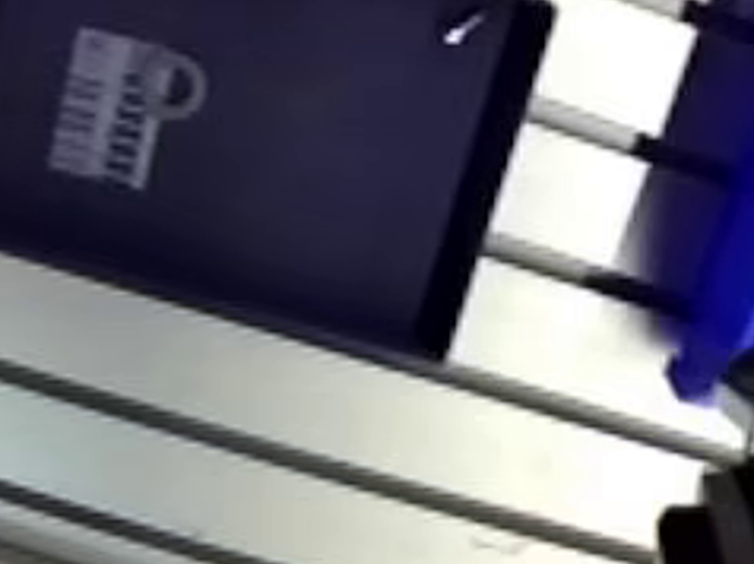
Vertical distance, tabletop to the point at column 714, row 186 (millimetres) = 0
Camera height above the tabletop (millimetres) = 413
